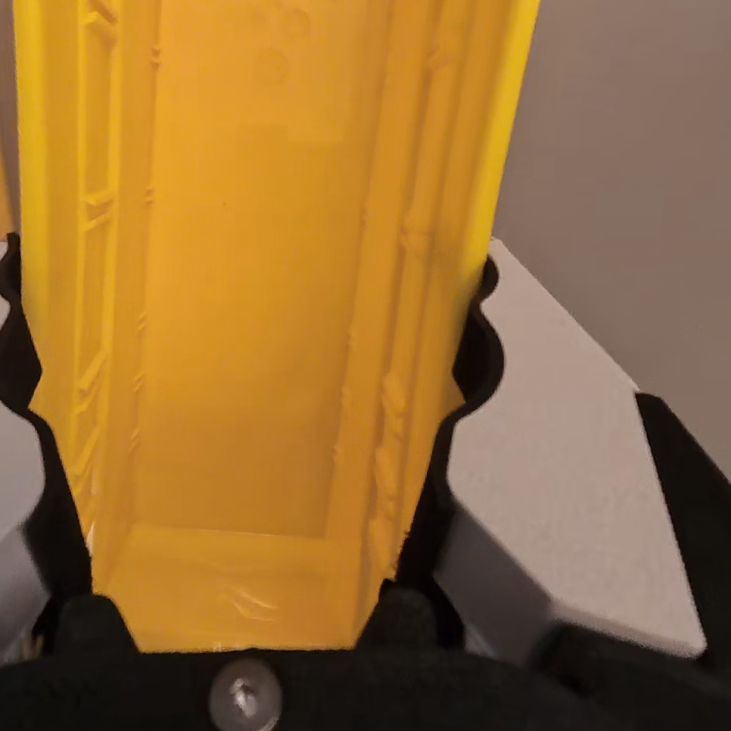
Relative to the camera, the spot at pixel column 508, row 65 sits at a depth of 4 in.
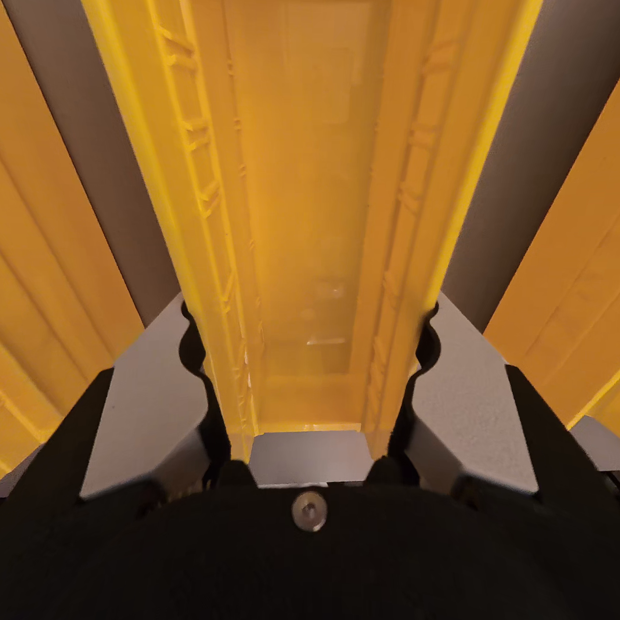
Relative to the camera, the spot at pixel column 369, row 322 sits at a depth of 7 in.
